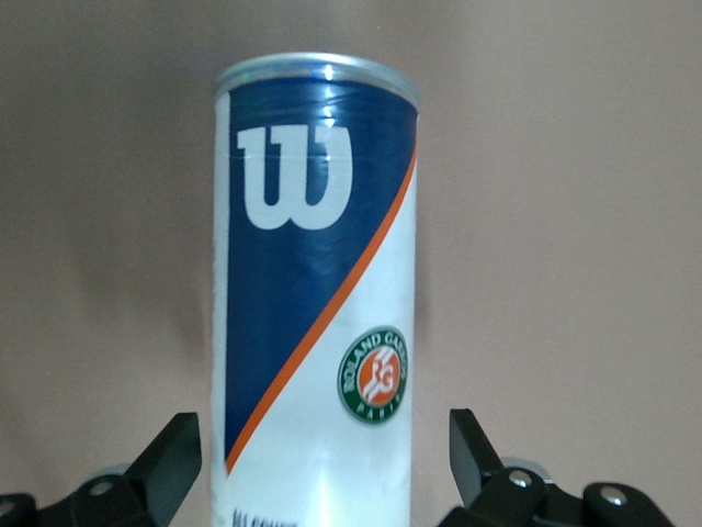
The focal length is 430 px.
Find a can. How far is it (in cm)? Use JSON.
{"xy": [315, 153], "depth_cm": 11.7}
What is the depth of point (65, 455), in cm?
18.8
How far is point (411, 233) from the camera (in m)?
0.14
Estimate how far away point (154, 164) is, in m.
0.19
